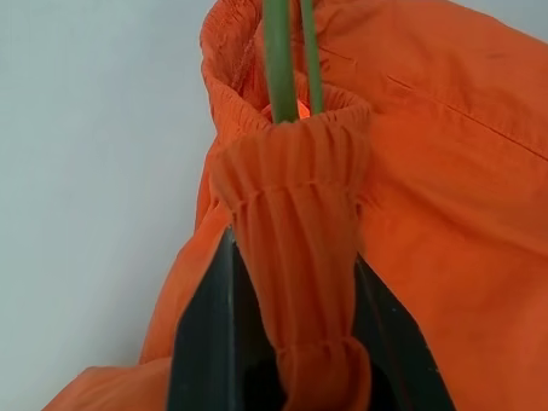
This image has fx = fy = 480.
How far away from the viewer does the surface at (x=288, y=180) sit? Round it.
It's 0.06 m away.

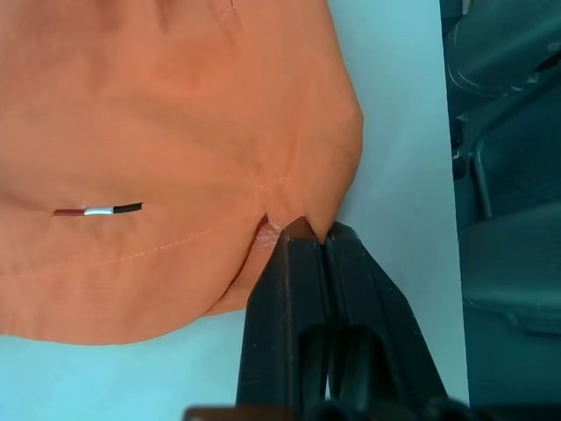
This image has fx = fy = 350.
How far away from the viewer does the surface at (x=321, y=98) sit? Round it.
It's 0.09 m away.

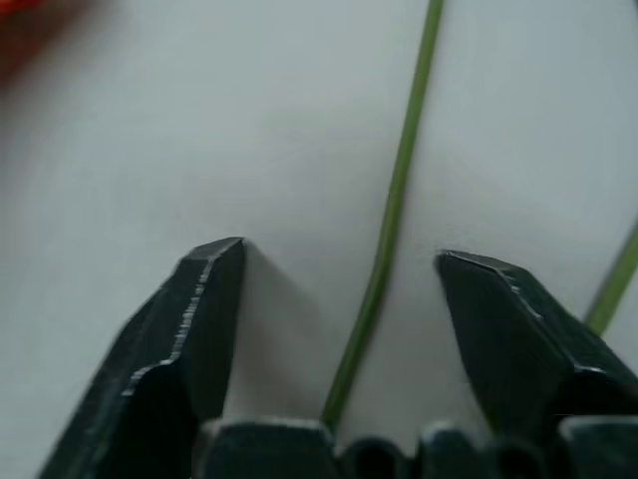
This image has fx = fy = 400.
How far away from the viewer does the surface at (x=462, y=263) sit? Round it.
It's 0.09 m away.

